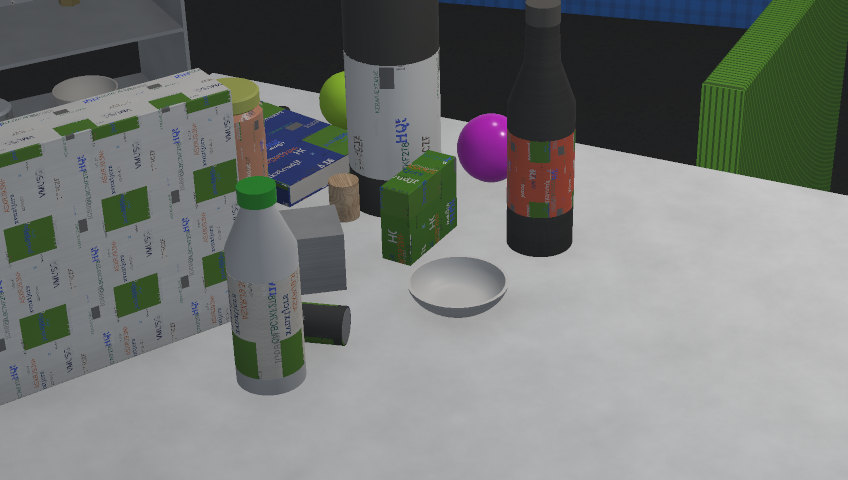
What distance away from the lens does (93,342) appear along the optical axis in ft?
4.154

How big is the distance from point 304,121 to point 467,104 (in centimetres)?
196.2

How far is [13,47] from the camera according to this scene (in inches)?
99.90

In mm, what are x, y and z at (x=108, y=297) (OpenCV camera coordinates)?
(-250, 46, 1257)

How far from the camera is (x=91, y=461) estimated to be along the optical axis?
46.28 inches

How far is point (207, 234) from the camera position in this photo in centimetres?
128.8

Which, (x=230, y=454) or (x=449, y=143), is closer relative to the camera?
(x=230, y=454)

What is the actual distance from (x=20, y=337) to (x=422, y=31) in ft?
1.462

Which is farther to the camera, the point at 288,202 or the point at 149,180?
the point at 288,202

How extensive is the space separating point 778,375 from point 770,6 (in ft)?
4.649

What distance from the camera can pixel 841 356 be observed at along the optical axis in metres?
1.274

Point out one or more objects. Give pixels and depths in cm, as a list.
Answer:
- box (418, 207): 139.8 cm
- bowl (457, 285): 137.4 cm

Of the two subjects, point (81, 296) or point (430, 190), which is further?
point (430, 190)

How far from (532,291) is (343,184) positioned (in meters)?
0.219

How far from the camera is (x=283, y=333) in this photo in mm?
1221

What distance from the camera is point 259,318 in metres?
1.209

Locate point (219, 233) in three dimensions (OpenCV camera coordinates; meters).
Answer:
(-0.167, -0.005, 1.295)

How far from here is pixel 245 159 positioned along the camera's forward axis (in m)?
1.439
